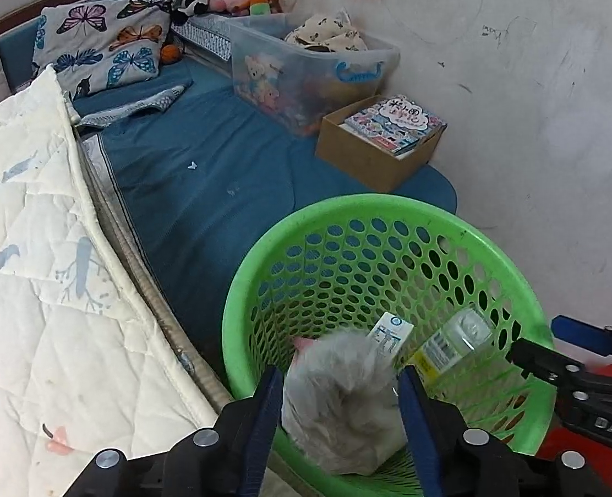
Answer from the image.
### What distance is the point at (418, 418) from the camera at in centimetres?
8.6 centimetres

### what's the real distance the point at (428, 434) to the point at (71, 198)
I need it in centimetres.
27.8 centimetres

### distance camera the point at (428, 434)
I need it in centimetres.
7.4 centimetres

### Can you tell how far the point at (94, 106) is from the camera in centimetres?
92.3 centimetres

### What distance is there between the point at (418, 418) and the point at (94, 106) in centimetres?
125.5 centimetres

### Which one is closer to the lens, the point at (159, 416) or the point at (403, 467), in this image?
the point at (159, 416)

